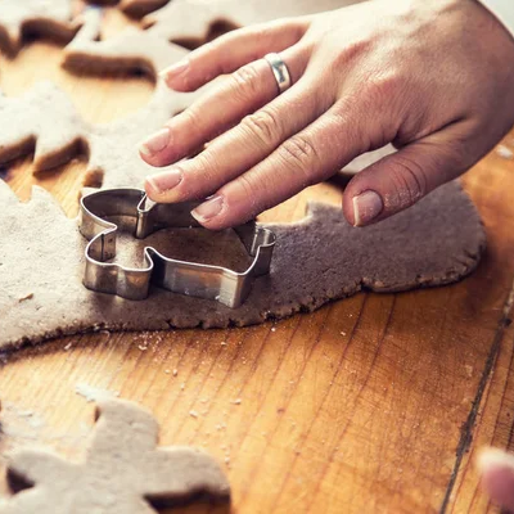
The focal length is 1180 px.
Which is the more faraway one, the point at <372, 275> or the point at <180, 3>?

The point at <180, 3>.

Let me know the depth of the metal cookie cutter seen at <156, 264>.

48.7 cm.

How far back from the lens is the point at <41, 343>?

47.7 cm.

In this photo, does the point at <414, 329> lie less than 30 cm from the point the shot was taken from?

Nope.

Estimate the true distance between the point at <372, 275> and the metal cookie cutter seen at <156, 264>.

10.0 cm.

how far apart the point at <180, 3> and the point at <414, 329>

23.5 cm.

